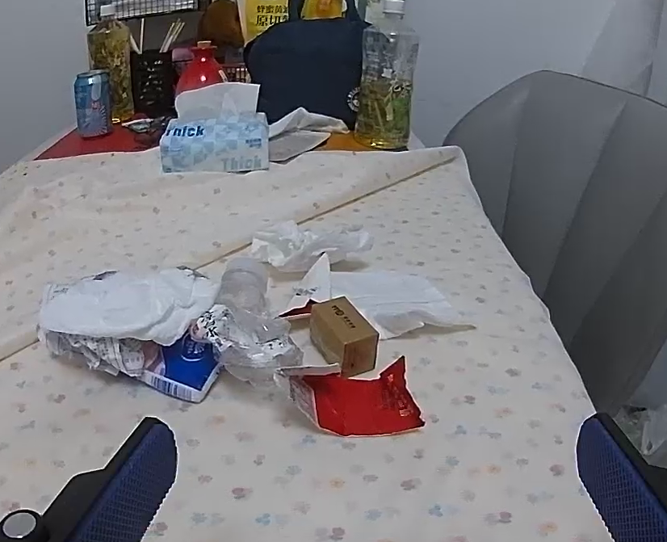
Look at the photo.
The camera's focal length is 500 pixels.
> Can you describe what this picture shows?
A table with a pale patterned cloth is littered with crumpled packaging and tissues, with bottles, a can and a dark bag at the far end and a grey chair to the right.
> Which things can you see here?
I can see a small brown box, a torn red wrapper, crumpled white tissues, clear plastic, a tissue pack, a blue can, bottles of yellowish liquid, a dark bag and a grey chair.
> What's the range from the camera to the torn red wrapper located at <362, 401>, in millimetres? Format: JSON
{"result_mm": 299}
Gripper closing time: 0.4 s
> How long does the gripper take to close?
The gripper takes 0.4 s to close.
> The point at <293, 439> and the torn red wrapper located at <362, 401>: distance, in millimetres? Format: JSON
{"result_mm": 51}
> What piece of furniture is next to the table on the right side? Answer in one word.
Chair
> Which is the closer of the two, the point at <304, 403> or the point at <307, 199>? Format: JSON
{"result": "point at <304, 403>"}
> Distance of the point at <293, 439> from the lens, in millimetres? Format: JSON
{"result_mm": 274}
